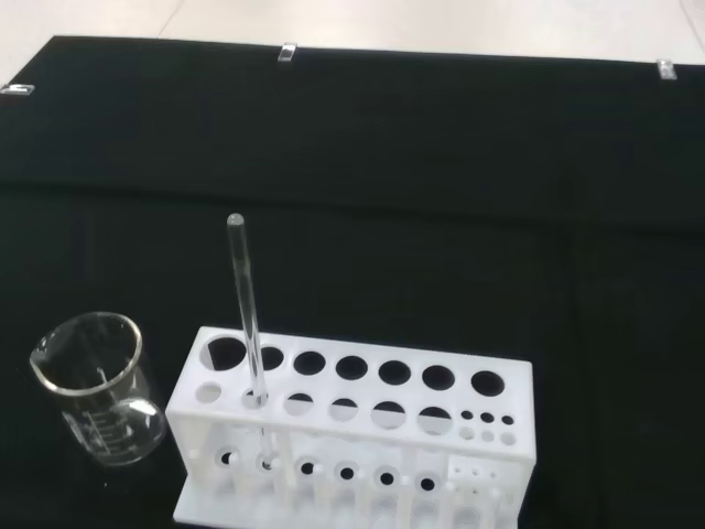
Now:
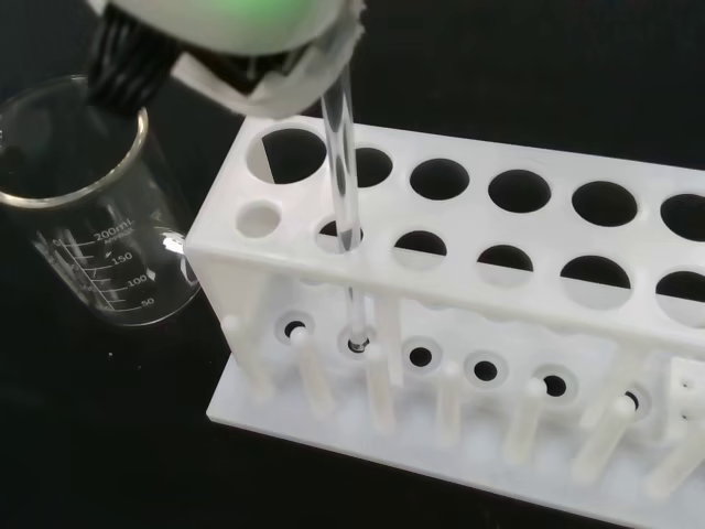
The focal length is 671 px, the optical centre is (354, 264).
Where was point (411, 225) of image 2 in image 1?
[294, 390]
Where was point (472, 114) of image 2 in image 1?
[337, 308]
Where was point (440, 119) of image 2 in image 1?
[317, 312]
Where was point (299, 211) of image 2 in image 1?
[231, 386]
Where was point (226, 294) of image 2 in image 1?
[188, 437]
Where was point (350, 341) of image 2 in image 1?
[264, 462]
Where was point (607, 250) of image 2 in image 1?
[394, 398]
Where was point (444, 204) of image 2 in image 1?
[312, 377]
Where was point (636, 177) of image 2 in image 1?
[410, 358]
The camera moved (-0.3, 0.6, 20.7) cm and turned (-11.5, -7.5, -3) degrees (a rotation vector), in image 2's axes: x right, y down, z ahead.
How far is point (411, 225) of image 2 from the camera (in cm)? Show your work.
In image 1: (294, 390)
Lens distortion: small
With the camera's turn undone = (294, 390) rotated by (11.5, 7.5, 3) degrees = (380, 253)
Parallax in x = 380 - 411 = -31 px
Pixels from centre = 380 - 354 = 26 px
Depth = (focal length * move right - pixels from centre * move ahead) / parallax = (671 * (-0.3) - 26 * 20.7) / (-31) = (-201.3 - 538.2) / (-31) = -739.5 / (-31) = 23.9 cm
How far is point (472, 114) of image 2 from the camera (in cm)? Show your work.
In image 1: (337, 308)
Lens distortion: small
With the camera's turn undone = (337, 308) rotated by (11.5, 7.5, 3) degrees = (427, 174)
Parallax in y = 174 - 114 = 60 px
Pixels from centre = 174 - 264 = -90 px
Depth = (focal length * move down - pixels from centre * move ahead) / parallax = (671 * 0.6 - (-90) * 20.7) / 60 = (402.6 - (-1863)) / 60 = 2265.6 / 60 = 37.8 cm
